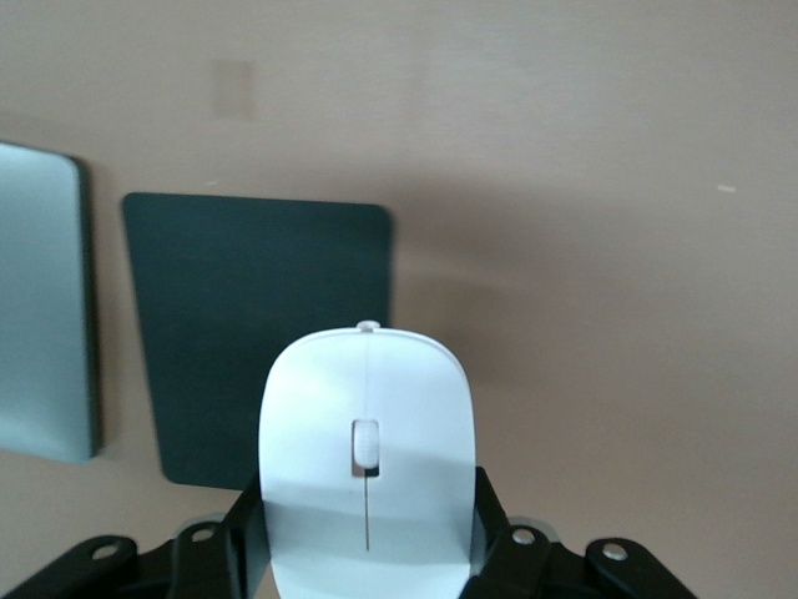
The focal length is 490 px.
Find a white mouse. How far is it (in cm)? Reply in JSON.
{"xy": [369, 461], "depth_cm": 13.4}
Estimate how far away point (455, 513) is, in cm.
13.8
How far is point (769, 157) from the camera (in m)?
0.242
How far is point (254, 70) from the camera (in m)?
0.252
